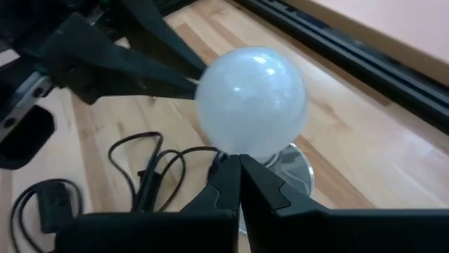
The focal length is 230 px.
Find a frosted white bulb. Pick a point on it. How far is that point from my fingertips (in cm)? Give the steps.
Where the fingertips would meet: pixel (246, 165), depth: about 10.9 cm
Frosted white bulb: pixel (251, 98), depth: about 10.9 cm
Ahead = object depth - fingertip depth = 10.9 - 10.9 = 0.0 cm
Right of the fingertips: about 0.3 cm
Down from the fingertips: about -3.2 cm
Distance = sqrt(ahead^2 + right^2 + down^2) = sqrt(0.0^2 + 0.3^2 + (-3.2)^2) = 3.2 cm
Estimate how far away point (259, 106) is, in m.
0.109
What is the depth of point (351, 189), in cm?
20.4
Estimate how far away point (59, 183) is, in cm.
26.1
